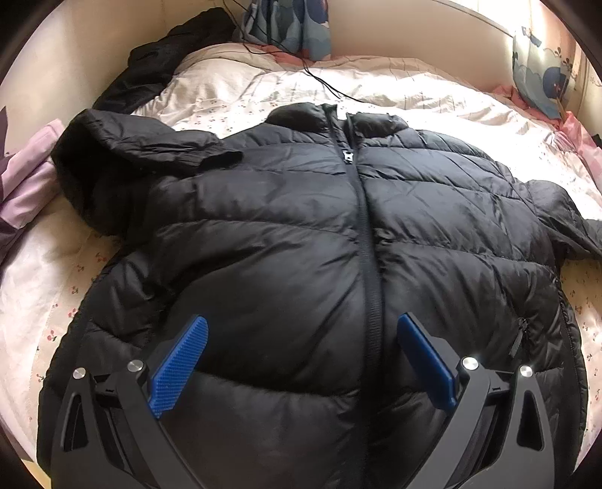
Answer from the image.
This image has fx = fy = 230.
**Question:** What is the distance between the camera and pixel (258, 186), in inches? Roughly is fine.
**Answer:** around 7 inches

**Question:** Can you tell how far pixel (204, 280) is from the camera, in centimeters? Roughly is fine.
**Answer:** around 14 centimeters

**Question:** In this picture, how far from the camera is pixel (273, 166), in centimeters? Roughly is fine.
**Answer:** around 25 centimeters

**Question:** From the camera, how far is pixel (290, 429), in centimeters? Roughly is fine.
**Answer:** around 9 centimeters

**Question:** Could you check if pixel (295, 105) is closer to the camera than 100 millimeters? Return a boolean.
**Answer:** false

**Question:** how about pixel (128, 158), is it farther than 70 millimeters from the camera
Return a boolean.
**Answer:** true

